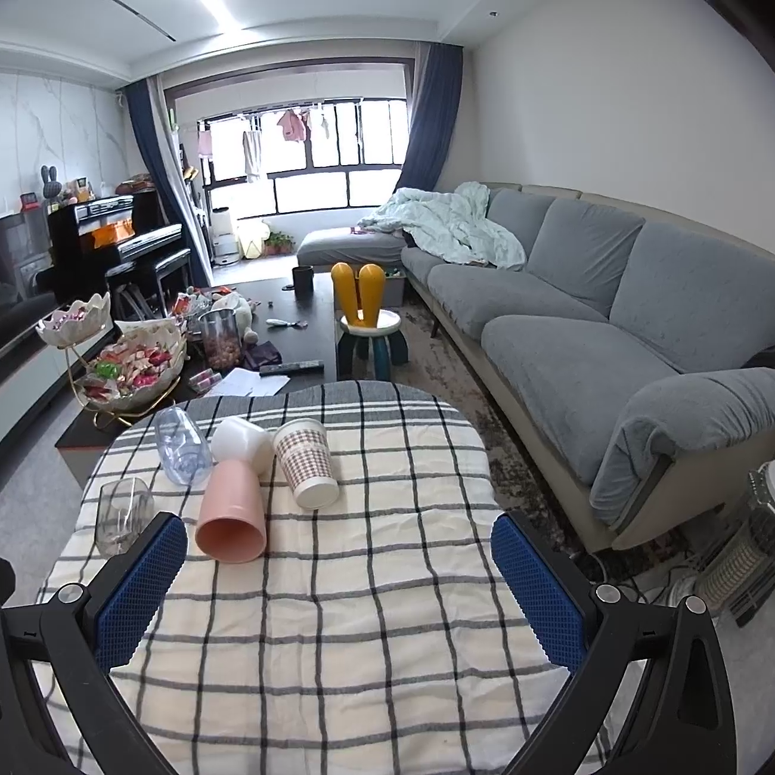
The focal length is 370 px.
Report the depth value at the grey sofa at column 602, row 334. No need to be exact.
The depth is 94 cm.
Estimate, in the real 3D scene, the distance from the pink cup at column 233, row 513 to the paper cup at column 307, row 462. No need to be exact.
I'd say 10 cm.
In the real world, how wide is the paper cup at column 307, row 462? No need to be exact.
roughly 6 cm
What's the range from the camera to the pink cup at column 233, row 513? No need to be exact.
Roughly 32 cm from the viewpoint.
